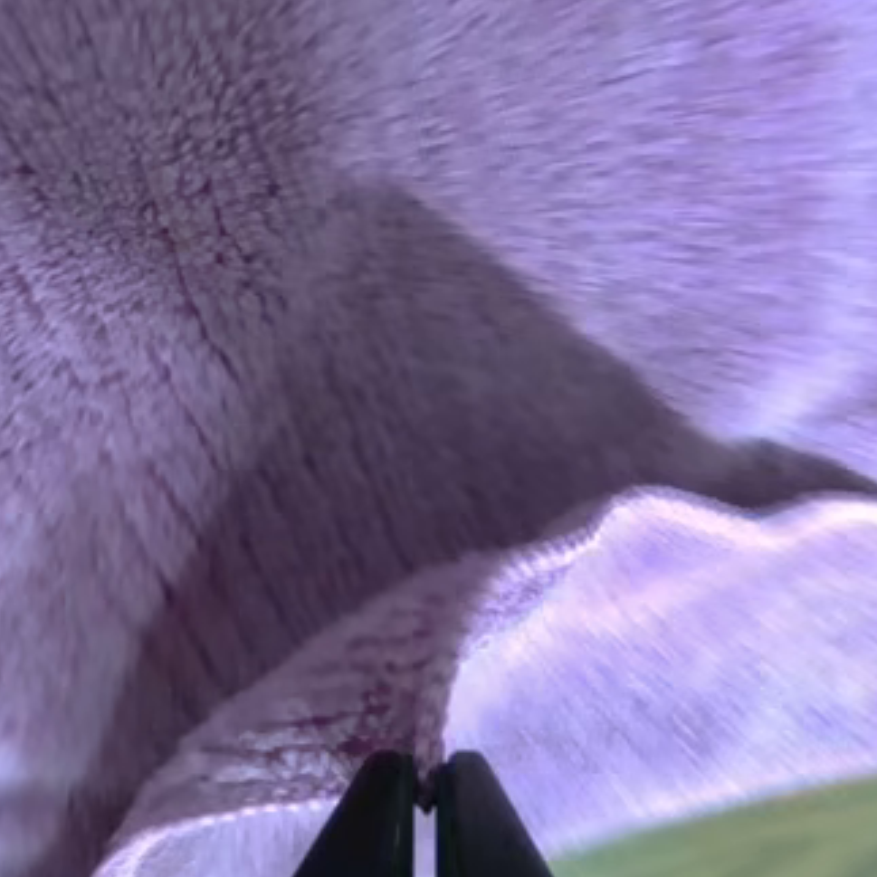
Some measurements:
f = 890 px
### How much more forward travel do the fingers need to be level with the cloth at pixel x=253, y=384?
2.2in

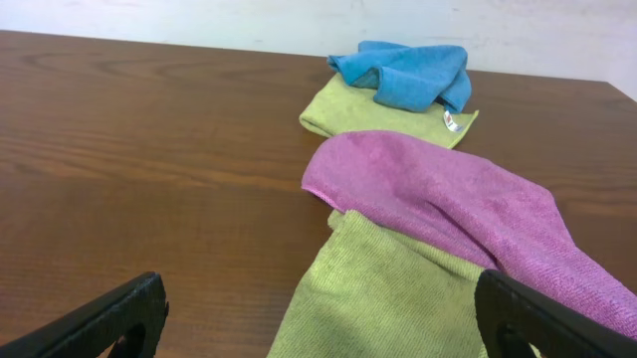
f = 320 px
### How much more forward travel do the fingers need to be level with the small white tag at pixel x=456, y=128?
13.6in

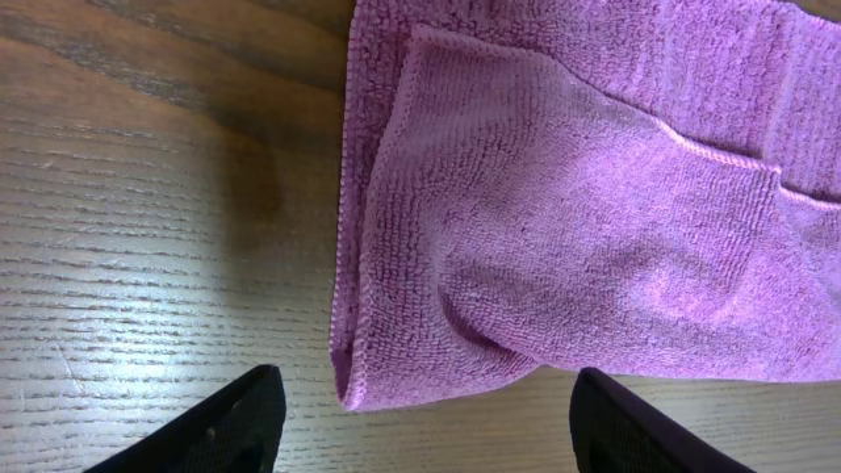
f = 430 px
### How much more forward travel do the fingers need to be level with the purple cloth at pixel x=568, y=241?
2.5in

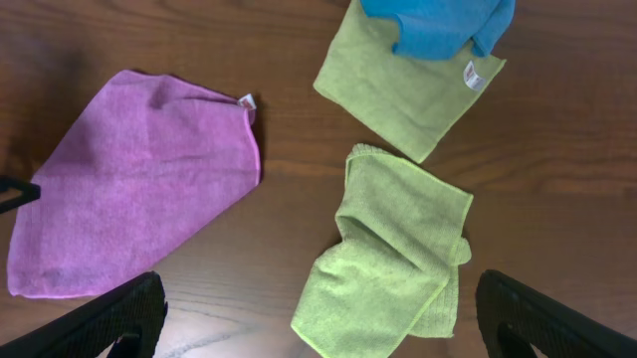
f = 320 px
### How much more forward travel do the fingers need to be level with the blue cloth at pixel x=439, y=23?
13.9in

